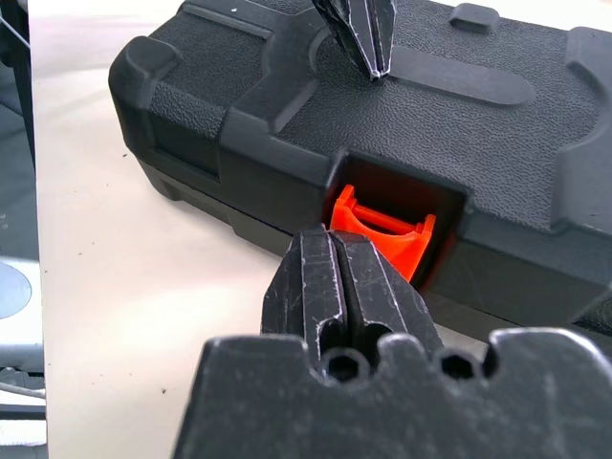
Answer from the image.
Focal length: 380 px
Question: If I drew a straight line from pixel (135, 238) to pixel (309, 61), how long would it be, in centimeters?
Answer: 10.8 cm

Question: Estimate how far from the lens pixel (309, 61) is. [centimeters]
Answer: 14.3 cm

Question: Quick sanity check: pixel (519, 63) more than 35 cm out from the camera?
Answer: no

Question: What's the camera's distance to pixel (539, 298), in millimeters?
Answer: 106 mm

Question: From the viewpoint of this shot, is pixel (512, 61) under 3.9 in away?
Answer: no

